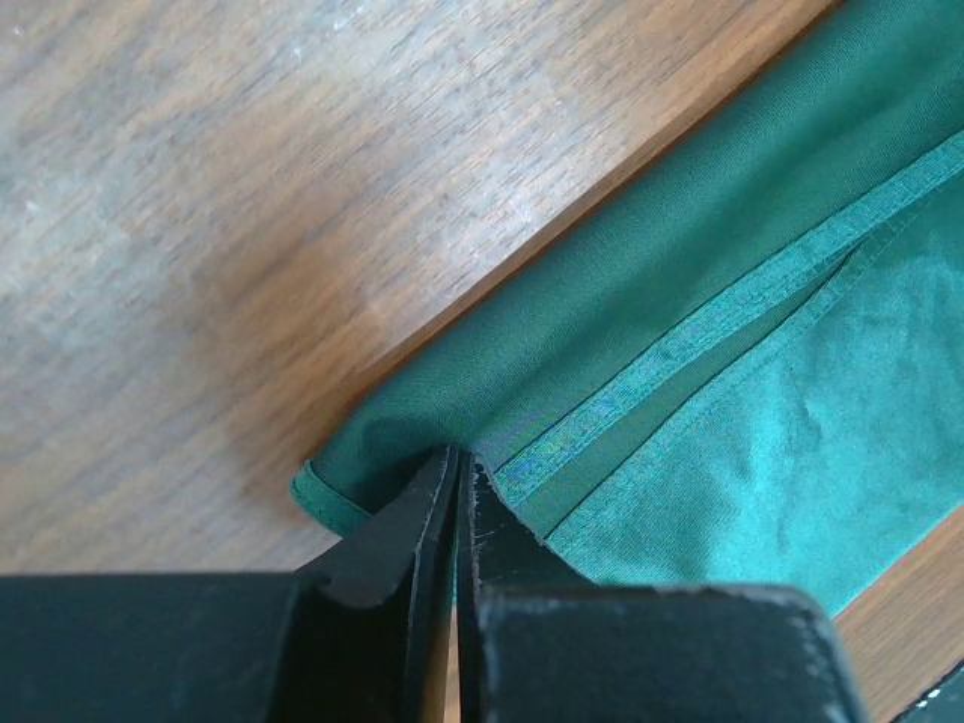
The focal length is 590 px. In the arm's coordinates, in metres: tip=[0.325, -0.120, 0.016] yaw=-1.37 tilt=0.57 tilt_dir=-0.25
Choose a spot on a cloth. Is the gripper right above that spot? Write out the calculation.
Cloth: pixel (711, 392)
Spot straight below the gripper: (459, 463)
Offset right in the image ≈ 0.076 m
Offset up in the image ≈ 0.010 m
Image right, in the arm's axes = (cos(yaw), sin(yaw)) = (cos(-1.37), sin(-1.37)) = (0.199, -0.980)
Image up, in the arm's axes = (-sin(yaw), cos(yaw)) = (0.980, 0.199)
Move = offset right · image right + offset up · image up = 0.076 · (0.199, -0.980) + 0.010 · (0.980, 0.199) = (0.025, -0.072) m
Target = tip + move = (0.325, -0.120) + (0.025, -0.072) = (0.350, -0.192) m
Distance to move = √(0.025² + (-0.072)²) = 0.076 m
Lined up (within 0.02 m)? 0.076 ≥ 0.02, so no
